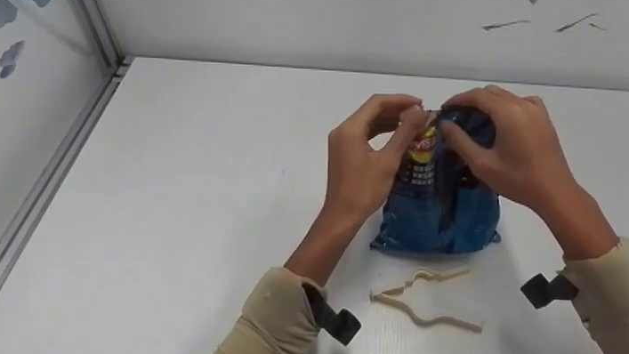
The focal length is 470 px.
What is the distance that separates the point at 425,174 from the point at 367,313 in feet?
0.584

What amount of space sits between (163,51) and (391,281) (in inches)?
22.39

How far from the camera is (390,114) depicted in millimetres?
503

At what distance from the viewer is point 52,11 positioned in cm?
74.6

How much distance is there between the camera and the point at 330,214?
1.543 ft

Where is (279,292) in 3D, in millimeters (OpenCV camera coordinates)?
(-30, 104, 445)

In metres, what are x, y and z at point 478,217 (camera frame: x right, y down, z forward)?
(0.200, 0.049, 0.564)

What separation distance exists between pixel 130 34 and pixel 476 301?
708 mm

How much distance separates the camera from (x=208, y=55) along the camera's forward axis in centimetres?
84.1

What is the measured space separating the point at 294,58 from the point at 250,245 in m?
0.348

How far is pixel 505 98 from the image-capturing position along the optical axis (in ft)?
1.450

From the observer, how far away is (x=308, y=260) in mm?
455

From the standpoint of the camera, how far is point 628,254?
0.392 metres

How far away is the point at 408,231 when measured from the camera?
1.870ft

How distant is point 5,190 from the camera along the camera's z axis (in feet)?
2.362

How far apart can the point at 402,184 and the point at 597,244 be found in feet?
0.680

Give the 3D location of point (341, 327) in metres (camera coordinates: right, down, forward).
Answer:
(0.029, 0.150, 0.487)

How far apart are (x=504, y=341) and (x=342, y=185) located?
0.891 ft
